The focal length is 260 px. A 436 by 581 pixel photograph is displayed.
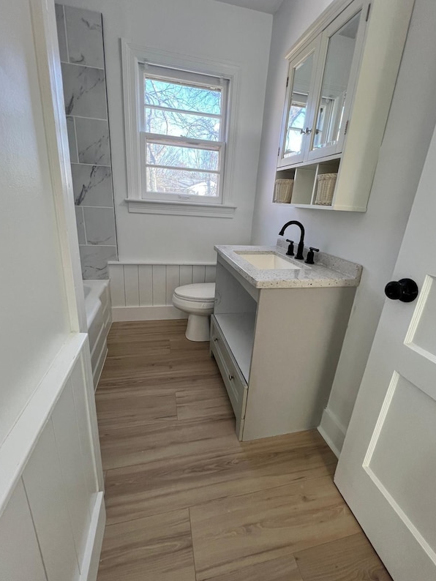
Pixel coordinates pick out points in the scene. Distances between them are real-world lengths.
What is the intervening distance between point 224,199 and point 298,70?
109cm

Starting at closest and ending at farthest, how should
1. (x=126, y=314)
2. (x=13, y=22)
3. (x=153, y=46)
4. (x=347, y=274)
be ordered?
(x=13, y=22) < (x=347, y=274) < (x=153, y=46) < (x=126, y=314)

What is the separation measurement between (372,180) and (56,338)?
1310 millimetres

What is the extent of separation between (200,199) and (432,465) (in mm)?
2226

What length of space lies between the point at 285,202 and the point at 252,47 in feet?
4.65

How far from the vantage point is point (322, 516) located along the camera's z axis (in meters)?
1.09

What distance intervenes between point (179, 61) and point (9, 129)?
205cm

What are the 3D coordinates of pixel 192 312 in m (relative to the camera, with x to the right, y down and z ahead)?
(-0.21, 0.18, 2.13)

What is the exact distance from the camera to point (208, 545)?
0.98 m

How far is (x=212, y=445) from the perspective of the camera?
1354 mm

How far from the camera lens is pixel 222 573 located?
3.01 ft

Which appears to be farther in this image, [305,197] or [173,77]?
[173,77]

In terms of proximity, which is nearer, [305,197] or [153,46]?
[305,197]

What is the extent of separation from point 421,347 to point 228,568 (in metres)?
1.00

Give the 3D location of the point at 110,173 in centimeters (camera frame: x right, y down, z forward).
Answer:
(-87, -95, 207)

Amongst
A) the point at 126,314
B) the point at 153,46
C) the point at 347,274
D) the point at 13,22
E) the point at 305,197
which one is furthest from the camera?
the point at 126,314

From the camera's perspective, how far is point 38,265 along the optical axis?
0.59 metres

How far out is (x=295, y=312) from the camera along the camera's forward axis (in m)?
1.17

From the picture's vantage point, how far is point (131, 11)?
177 centimetres

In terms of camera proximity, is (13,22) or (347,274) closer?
(13,22)

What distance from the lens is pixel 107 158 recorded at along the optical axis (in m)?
2.04

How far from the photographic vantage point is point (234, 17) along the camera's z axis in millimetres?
1906

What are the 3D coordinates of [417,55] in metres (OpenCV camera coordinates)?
(0.71, -0.84, 0.90)
